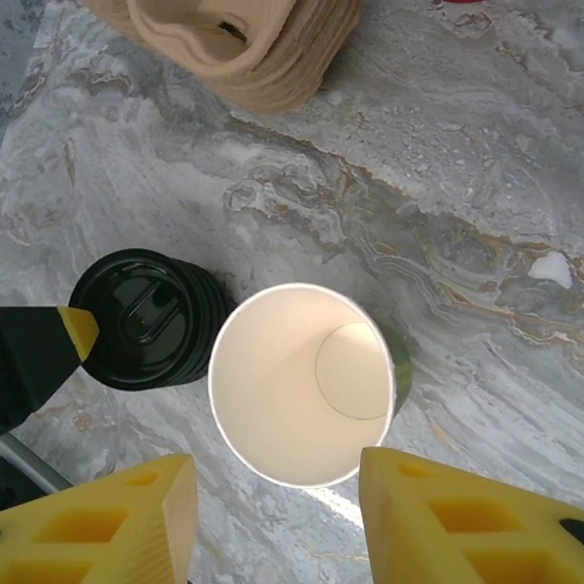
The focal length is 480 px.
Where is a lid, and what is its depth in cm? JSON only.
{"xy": [136, 292], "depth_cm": 32.4}
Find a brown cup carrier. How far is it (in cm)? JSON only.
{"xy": [263, 54], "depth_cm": 23.8}
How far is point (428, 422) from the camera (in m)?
0.28
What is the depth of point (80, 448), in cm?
40.8
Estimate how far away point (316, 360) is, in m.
0.31
